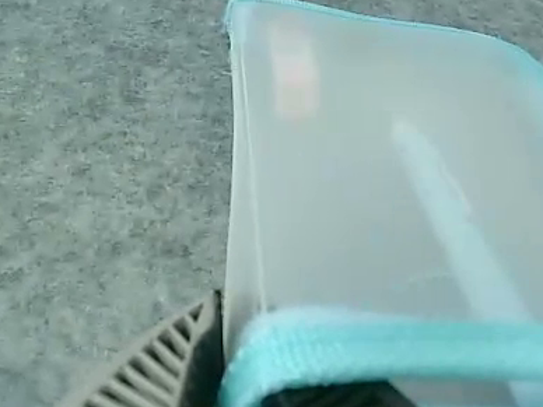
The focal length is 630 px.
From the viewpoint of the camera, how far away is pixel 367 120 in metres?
0.231

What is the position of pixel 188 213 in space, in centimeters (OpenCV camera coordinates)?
(-2.8, 0.3, 21.6)

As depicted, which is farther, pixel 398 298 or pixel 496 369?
pixel 398 298

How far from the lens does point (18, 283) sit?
0.202m

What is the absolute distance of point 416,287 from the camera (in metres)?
0.195

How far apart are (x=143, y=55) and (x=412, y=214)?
0.123m

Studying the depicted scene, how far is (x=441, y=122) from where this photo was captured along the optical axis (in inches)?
9.27

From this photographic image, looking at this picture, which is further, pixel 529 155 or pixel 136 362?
pixel 529 155

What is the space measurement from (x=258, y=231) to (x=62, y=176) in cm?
7.3

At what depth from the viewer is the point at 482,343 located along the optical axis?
109mm

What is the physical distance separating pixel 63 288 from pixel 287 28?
0.137 meters

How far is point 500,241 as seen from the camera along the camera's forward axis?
0.677 ft

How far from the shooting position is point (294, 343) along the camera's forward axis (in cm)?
10.3

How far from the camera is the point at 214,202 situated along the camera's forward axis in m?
0.218

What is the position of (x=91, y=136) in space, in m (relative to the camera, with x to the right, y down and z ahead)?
(-0.064, -0.024, 0.232)

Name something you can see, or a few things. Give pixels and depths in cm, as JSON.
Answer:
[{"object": "white pen", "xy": [459, 238], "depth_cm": 20.6}]

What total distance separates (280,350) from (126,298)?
0.108m

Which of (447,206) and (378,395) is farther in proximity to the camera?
(447,206)
